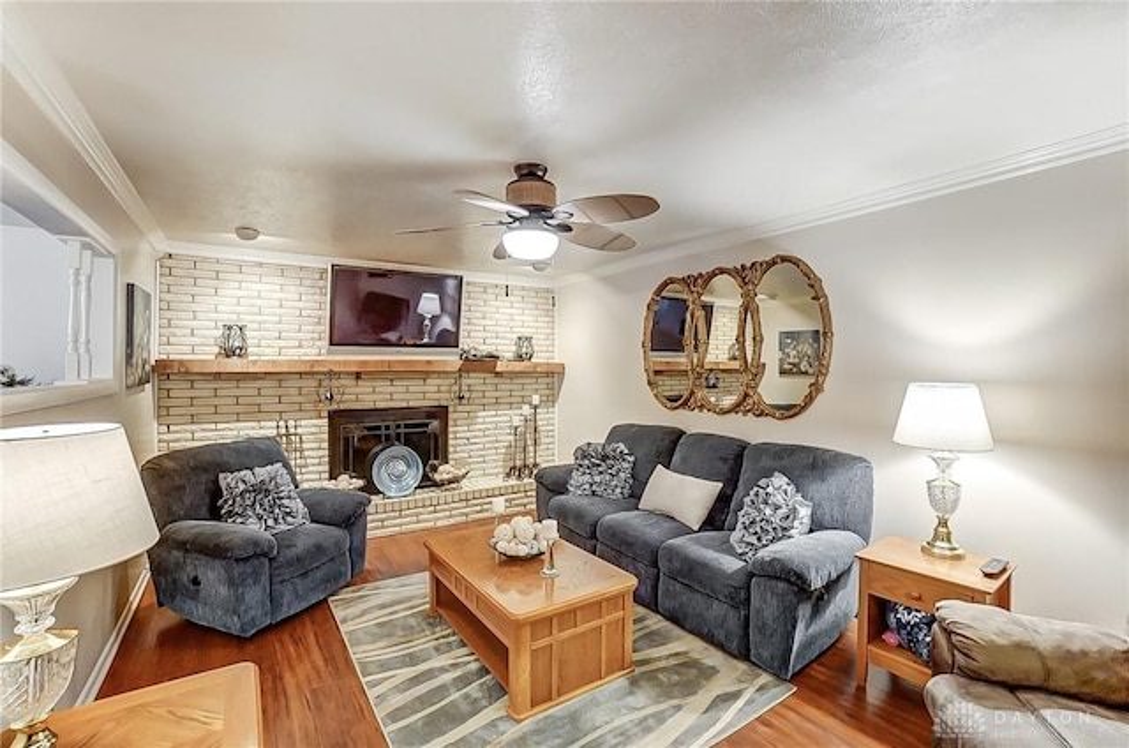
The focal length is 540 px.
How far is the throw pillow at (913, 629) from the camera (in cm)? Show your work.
Endpoints: (886, 602), (928, 664)
Physical size ≈ 32.9 cm
Apparent size = sqrt((928 - 886)^2 + (664 - 602)^2) = 75 px
Distance from the camera = focal length * physical size / apparent size = 540 * 32.9 / 75 = 236.9 cm
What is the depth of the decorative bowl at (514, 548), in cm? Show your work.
Endpoints: (490, 547), (546, 551)
Physical size ≈ 28.7 cm
Apparent size = sqrt((546 - 490)^2 + (551 - 547)^2) = 56 px
Distance from the camera = focal length * physical size / apparent size = 540 * 28.7 / 56 = 276.8 cm
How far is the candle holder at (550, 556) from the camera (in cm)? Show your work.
Endpoints: (548, 541), (550, 578)
Physical size ≈ 18.2 cm
Apparent size = sqrt((550 - 548)^2 + (578 - 541)^2) = 37 px
Distance from the camera = focal length * physical size / apparent size = 540 * 18.2 / 37 = 265.6 cm
